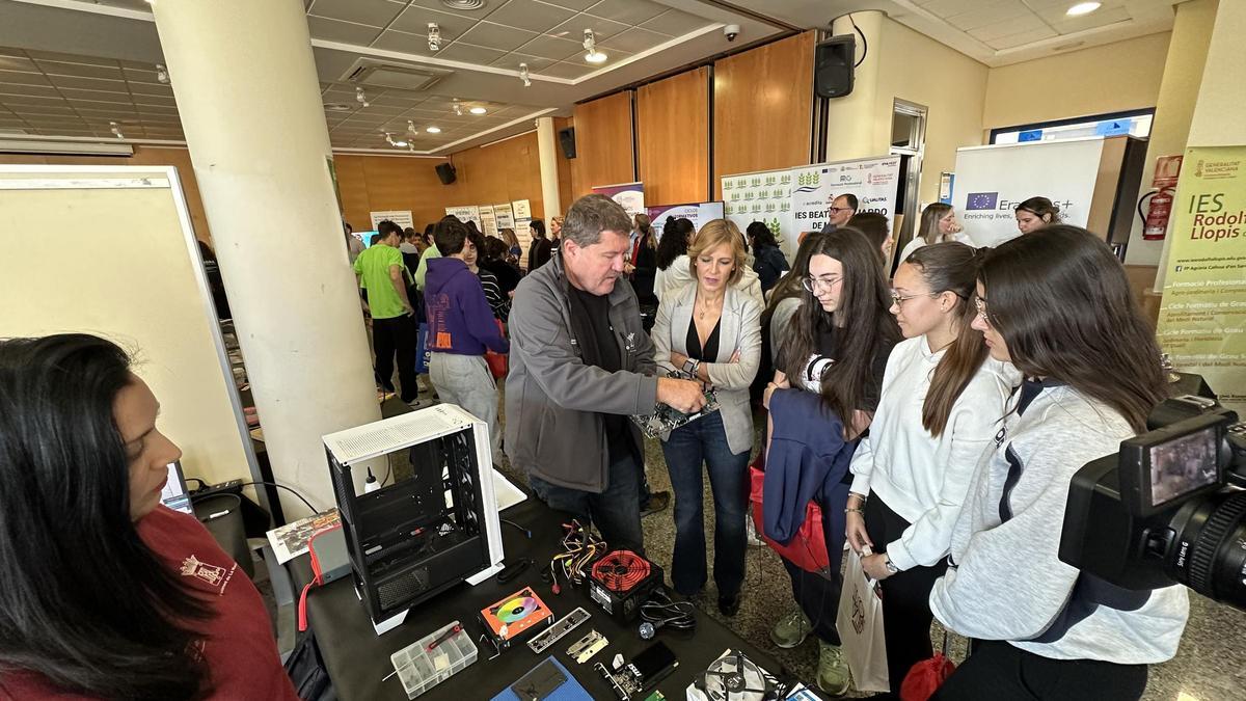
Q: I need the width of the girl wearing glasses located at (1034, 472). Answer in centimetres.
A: approximately 41 centimetres
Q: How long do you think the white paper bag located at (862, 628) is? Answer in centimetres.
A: approximately 37 centimetres
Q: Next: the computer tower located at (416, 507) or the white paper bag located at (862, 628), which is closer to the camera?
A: the computer tower
